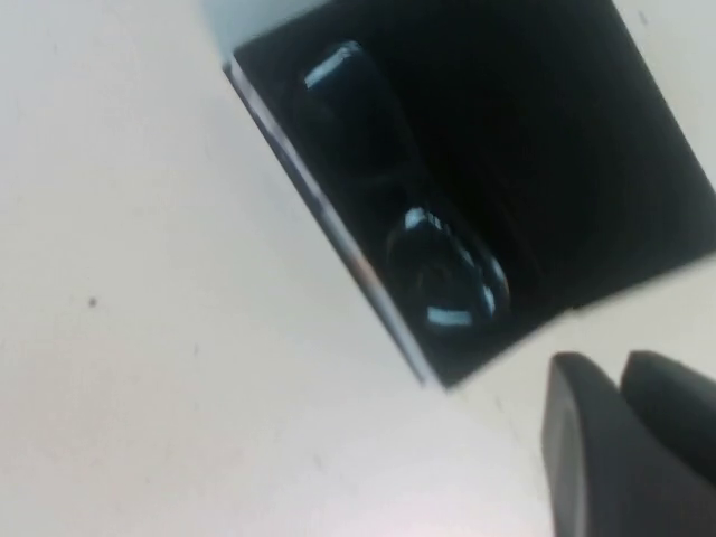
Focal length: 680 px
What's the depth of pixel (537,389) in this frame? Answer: about 33 centimetres
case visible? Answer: yes
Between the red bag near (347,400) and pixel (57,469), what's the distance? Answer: I'd need a view that shows the red bag, and this one doesn't.
